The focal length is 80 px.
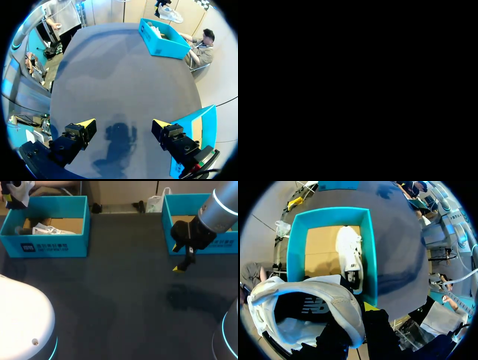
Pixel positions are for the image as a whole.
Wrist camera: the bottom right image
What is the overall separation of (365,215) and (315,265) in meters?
0.311

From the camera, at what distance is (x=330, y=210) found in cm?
21.6

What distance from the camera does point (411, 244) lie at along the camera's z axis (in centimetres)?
45.7

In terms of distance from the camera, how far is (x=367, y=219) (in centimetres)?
25.0

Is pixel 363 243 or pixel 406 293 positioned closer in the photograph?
pixel 363 243

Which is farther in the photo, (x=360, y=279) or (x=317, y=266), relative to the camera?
(x=317, y=266)

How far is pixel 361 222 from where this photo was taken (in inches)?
12.72

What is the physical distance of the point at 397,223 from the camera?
1.410 feet

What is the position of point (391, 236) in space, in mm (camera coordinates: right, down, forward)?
(201, -219, 416)

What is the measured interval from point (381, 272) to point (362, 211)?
30.9 centimetres

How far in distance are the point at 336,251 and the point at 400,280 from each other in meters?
0.398

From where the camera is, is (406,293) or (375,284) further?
(406,293)

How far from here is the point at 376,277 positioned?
244 millimetres

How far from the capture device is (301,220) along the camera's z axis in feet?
0.712

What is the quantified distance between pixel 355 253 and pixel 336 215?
188mm

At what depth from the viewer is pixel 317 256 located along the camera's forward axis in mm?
326

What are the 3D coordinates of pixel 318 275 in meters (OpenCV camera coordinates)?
(-0.180, 0.015, 0.330)

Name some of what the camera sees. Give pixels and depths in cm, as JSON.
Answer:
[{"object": "shoebox", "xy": [333, 214], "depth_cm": 24.8}]
